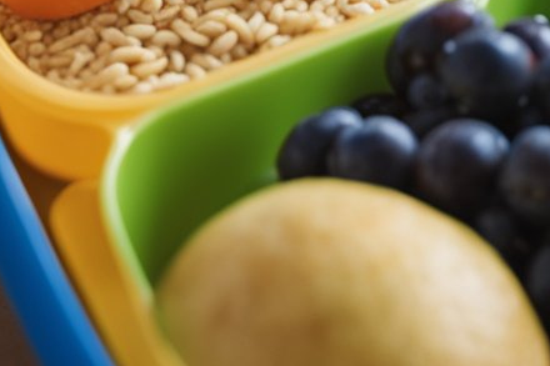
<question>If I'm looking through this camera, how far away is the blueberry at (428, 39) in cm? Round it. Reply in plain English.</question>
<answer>The distance between the lens and the blueberry at (428, 39) is 32 cm.</answer>
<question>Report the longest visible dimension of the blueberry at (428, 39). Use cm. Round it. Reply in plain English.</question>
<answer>Tip to tip, the blueberry at (428, 39) measures about 2 cm.</answer>
